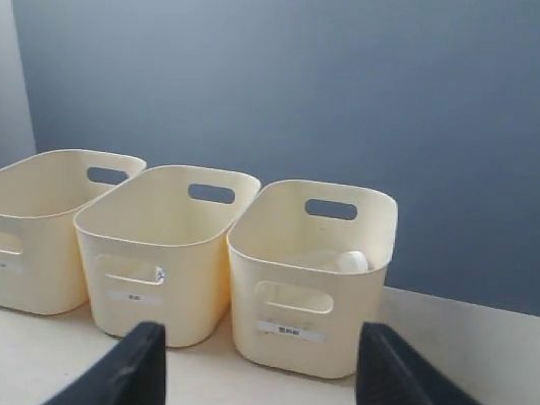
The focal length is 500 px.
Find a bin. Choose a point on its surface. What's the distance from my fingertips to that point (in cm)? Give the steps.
Where the fingertips would meet: at (264, 356), depth ~ 12.0 cm
Bin: at (296, 218), depth ~ 72.7 cm
Forward = object depth - fingertip depth = 72.7 - 12.0 = 60.7 cm
Right of the fingertips ~ 4.4 cm
Down from the fingertips ~ -3.9 cm
Straight-line distance = sqrt(forward**2 + right**2 + down**2) = sqrt(60.7**2 + 4.4**2 + (-3.9)**2) = 61.0 cm
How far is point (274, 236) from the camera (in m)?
0.715
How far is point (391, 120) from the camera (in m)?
0.932
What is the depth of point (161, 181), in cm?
74.5
